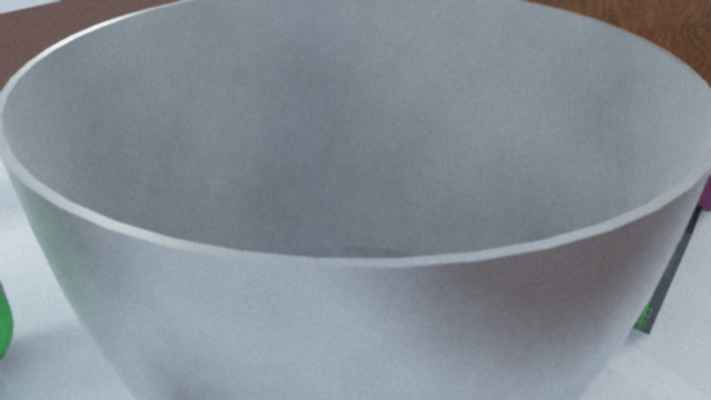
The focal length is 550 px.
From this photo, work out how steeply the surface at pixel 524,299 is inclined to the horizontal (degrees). 89
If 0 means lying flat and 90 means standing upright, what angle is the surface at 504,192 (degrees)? 76
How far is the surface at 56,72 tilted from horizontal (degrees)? 89
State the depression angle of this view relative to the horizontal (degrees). 34
